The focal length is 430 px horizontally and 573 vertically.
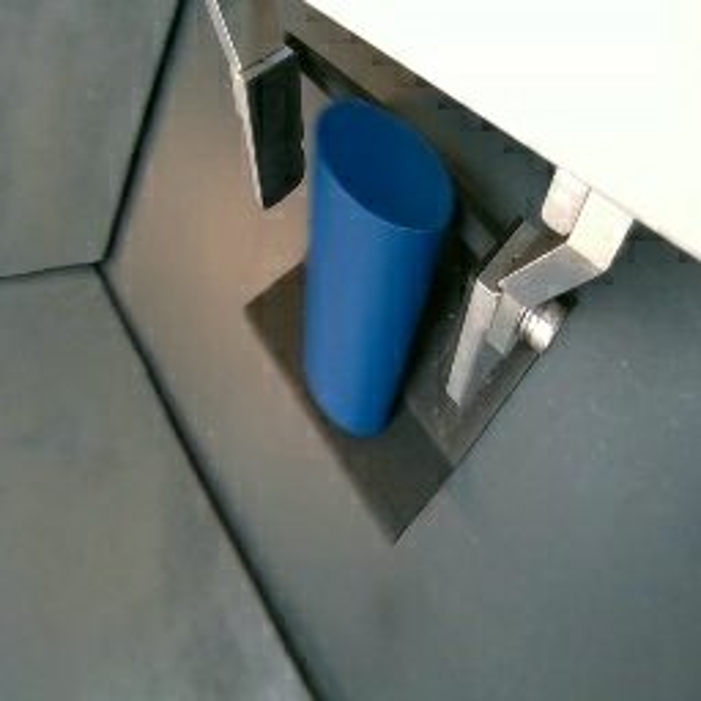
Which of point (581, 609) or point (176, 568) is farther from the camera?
point (176, 568)

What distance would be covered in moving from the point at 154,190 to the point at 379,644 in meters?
0.288

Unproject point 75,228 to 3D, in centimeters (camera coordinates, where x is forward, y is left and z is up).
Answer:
(35.5, 22.4, 7.7)

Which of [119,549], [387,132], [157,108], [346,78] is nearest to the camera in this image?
[387,132]

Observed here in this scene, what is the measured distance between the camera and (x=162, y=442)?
31.9 centimetres

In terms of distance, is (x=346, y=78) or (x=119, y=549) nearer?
(x=346, y=78)

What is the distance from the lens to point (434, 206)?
0.127m

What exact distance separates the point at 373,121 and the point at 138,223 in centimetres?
26.8

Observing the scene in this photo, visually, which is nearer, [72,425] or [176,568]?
[176,568]

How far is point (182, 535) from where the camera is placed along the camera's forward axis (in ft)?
0.965

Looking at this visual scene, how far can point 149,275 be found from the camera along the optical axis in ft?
1.114

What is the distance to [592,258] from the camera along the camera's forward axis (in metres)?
0.086

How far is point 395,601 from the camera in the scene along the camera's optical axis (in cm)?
23.3

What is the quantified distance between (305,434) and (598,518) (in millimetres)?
155

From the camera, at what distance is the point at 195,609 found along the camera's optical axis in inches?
10.92

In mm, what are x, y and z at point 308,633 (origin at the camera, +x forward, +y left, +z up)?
(271, 22, -136)

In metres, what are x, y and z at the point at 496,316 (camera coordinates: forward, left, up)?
(0.108, -0.039, 0.006)

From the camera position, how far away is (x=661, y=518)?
165 mm

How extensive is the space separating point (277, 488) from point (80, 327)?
21.1 centimetres

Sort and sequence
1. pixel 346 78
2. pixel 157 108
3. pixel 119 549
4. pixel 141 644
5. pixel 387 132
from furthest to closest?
pixel 157 108 > pixel 119 549 > pixel 141 644 > pixel 346 78 > pixel 387 132

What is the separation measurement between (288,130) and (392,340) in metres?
0.068

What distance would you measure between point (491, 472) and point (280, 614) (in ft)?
0.544

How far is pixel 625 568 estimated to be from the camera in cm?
17.3
